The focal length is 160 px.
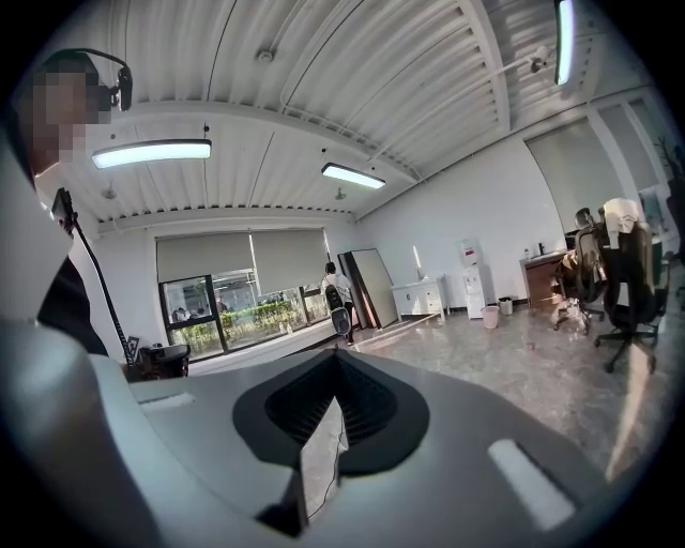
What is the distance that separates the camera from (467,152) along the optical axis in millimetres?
2097

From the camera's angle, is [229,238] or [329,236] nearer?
[229,238]

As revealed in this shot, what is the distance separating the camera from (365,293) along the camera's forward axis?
360.0cm

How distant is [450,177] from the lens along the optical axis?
259.6 cm

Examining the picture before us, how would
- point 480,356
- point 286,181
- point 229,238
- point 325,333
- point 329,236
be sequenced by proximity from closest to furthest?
point 480,356
point 286,181
point 229,238
point 325,333
point 329,236

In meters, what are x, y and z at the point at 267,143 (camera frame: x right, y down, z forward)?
(-0.880, -1.549, 1.597)

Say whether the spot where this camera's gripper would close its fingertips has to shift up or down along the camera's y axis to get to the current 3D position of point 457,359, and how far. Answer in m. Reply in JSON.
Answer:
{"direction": "down", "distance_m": 0.998}

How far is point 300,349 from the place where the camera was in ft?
9.785

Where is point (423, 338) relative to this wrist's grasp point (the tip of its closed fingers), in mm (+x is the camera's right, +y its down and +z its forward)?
(1380, 1067, 2233)

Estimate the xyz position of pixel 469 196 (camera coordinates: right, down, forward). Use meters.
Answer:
(2.453, -1.382, 2.401)

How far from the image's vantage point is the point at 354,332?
142.47 inches

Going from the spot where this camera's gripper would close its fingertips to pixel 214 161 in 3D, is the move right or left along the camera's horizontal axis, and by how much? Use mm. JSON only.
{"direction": "left", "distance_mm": 1574}

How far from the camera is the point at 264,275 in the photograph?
313.9 cm

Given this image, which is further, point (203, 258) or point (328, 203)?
point (328, 203)

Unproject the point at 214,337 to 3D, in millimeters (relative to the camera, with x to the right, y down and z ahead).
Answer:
(-2260, 1238, 2399)

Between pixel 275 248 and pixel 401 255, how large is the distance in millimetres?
2954

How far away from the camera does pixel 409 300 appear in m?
3.271

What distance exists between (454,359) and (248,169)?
11.984ft

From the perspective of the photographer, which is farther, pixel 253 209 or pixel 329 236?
pixel 329 236

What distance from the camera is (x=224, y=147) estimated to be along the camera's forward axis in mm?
1392

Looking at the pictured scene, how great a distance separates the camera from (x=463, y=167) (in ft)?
7.674

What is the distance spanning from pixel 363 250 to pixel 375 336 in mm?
2074

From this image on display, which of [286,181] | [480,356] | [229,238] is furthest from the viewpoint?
[229,238]

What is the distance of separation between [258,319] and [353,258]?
246.0 cm

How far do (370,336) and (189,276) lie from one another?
3618 millimetres

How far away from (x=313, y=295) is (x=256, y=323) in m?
1.413

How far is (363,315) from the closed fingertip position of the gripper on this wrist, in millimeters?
3822
